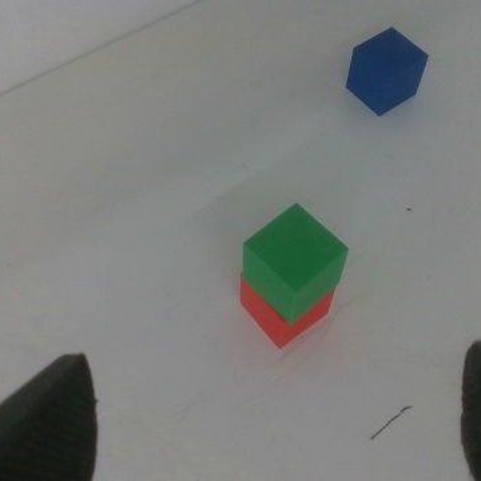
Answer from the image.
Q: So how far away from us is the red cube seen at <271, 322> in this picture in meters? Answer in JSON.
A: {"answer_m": 0.450}
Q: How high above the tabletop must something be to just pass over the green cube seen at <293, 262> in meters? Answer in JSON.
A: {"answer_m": 0.119}
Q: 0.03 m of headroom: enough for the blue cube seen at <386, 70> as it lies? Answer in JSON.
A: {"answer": false}
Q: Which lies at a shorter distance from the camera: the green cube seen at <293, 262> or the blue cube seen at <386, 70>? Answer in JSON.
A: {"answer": "green cube"}
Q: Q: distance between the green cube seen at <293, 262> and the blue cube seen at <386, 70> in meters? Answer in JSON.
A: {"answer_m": 0.275}
